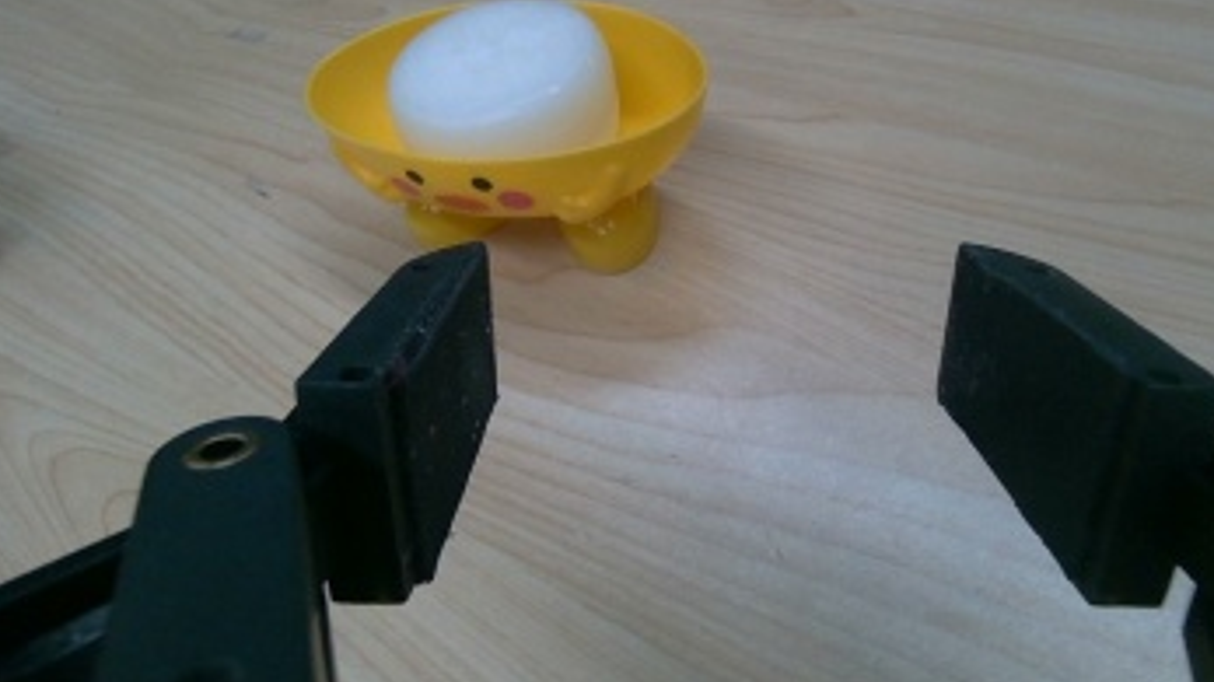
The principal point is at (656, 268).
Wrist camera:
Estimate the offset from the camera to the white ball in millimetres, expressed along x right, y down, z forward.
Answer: (-42, -52, 206)
